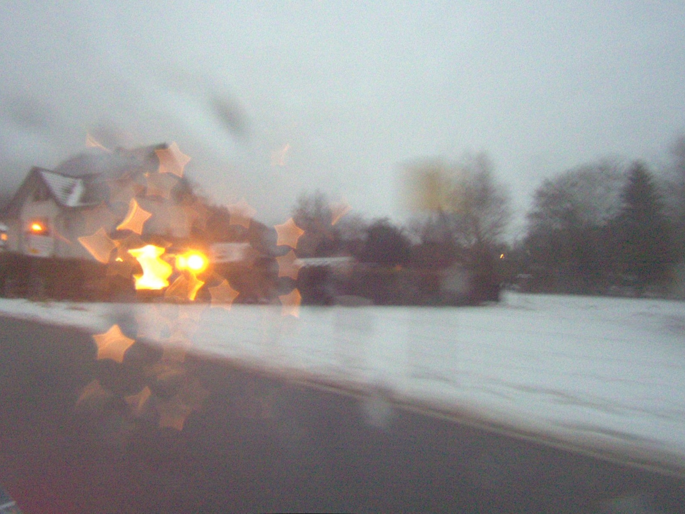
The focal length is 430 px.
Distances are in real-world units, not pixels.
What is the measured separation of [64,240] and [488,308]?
2929 cm

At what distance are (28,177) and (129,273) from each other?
46.3ft

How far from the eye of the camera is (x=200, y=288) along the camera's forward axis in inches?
1002

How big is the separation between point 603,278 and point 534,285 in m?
7.38

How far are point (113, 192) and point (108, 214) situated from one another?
82.5 inches

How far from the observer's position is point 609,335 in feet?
64.1

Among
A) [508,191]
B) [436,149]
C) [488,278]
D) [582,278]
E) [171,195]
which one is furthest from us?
[582,278]

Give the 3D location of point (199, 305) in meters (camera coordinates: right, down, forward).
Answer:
(-8.43, 2.80, 24.68)

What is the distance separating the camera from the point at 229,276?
25727 mm

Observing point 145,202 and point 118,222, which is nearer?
point 118,222

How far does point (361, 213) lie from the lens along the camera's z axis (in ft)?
118

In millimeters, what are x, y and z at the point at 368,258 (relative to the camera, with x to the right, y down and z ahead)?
(2132, 145, 35396)

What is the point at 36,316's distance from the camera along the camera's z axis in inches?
441

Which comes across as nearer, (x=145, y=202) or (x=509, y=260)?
(x=509, y=260)

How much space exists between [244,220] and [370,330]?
40398 millimetres

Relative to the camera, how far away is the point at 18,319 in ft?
34.9

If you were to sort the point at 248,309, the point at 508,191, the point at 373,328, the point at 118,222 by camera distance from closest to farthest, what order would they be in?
the point at 373,328 < the point at 248,309 < the point at 118,222 < the point at 508,191

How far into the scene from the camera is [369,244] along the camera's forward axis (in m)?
35.4

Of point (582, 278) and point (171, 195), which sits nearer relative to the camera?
point (171, 195)

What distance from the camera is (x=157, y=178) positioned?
34726 millimetres

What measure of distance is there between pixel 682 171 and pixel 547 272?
27.4 meters

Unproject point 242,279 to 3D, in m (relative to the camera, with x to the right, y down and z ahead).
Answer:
(-6.17, 1.34, 25.79)

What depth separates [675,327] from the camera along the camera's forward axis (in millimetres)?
22194
